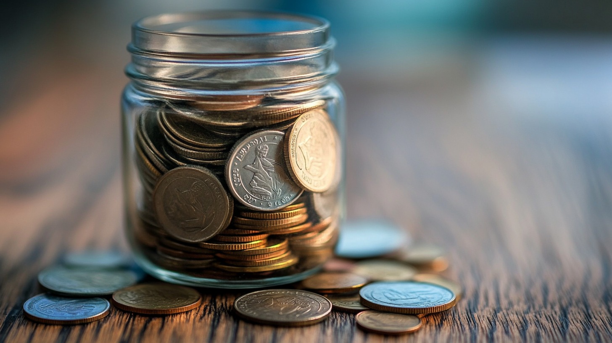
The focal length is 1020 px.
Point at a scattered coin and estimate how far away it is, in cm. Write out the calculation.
Position in the image: (283, 307)
Edge pixels: (233, 306), (330, 309)
Apparent size = √((330 − 233)² + (309 − 306)²) = 97 px
Real size ≈ 2.3 cm
Depth = focal length × real size ÷ apparent size = 1020 × 2.3 ÷ 97 = 24.2 cm
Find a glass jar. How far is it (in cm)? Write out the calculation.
Position in the image: (232, 148)
Edge pixels: (232, 13), (234, 285)
Apparent size = √((234 − 232)² + (285 − 13)²) = 272 px
Real size ≈ 6.7 cm
Depth = focal length × real size ÷ apparent size = 1020 × 6.7 ÷ 272 = 25.1 cm
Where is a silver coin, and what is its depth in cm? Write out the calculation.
Position in the image: (85, 281)
Edge pixels: (38, 278), (137, 280)
Apparent size = √((137 − 38)² + (280 − 278)²) = 99 px
Real size ≈ 2.6 cm
Depth = focal length × real size ÷ apparent size = 1020 × 2.6 ÷ 99 = 26.8 cm
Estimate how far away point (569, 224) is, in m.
0.32
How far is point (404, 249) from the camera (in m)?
0.30
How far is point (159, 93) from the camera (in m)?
0.26
